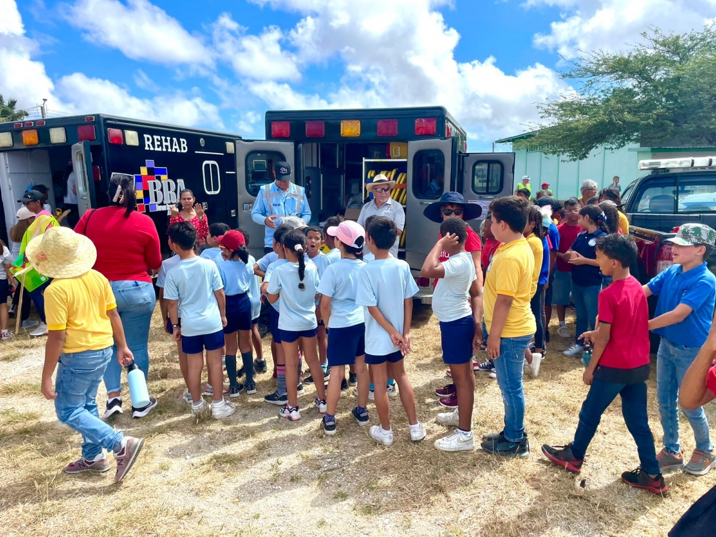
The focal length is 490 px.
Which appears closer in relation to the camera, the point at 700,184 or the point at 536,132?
the point at 700,184

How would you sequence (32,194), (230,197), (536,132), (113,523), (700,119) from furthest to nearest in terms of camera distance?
(536,132), (700,119), (230,197), (32,194), (113,523)

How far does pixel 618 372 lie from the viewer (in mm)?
2804

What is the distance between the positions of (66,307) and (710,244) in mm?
3766

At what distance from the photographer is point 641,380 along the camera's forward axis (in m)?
2.81

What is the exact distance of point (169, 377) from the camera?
486 cm

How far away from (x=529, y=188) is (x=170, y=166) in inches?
282

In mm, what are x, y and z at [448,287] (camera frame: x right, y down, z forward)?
(629, 131, 3370)

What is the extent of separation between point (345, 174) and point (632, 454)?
21.5ft

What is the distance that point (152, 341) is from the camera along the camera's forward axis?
593 centimetres

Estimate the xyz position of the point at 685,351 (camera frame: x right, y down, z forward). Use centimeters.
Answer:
(197, 50, 293)

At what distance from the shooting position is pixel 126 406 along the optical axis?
4.24 meters

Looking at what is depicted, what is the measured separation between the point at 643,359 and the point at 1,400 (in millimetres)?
5219

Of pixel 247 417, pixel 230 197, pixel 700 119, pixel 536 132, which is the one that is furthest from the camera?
pixel 536 132

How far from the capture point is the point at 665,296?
9.94 feet

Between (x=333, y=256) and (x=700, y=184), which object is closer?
(x=333, y=256)

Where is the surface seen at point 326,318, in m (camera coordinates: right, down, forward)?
(-0.23, 0.37, 3.56)

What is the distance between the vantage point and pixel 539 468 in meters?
3.21

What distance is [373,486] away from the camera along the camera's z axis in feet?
10.1

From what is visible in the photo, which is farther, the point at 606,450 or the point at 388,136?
the point at 388,136

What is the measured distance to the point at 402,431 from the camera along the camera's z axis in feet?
12.3

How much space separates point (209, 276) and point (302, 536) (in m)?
1.97

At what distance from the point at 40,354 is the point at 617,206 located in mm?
6823
